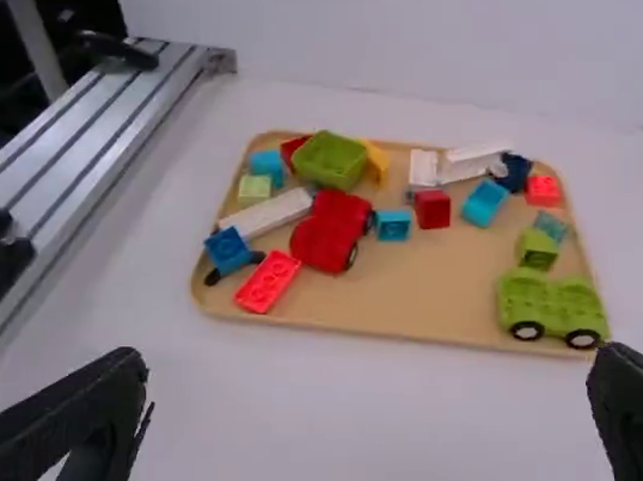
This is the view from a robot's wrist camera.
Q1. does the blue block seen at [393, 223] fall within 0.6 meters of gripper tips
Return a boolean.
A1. True

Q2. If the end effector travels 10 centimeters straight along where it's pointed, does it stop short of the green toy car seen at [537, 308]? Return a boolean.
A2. True

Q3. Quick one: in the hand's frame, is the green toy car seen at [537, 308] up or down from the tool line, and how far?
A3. Down by 0.190 meters

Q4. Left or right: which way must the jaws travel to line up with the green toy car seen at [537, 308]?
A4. right

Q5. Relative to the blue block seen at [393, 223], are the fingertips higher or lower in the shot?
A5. Lower

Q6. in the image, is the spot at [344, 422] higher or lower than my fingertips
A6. Lower

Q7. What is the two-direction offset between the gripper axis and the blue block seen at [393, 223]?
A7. Right by 0.024 meters, down by 0.154 meters

